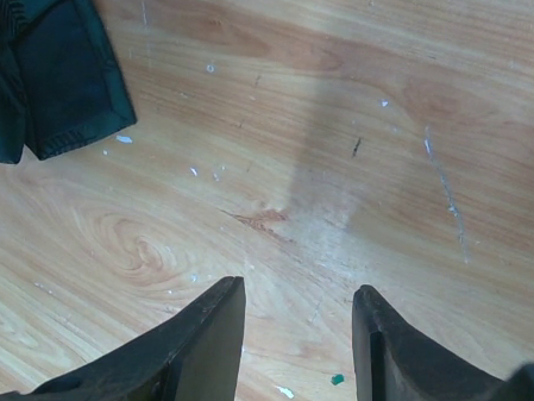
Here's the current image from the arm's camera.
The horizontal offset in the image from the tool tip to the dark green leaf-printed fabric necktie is 11.0 cm to the left.
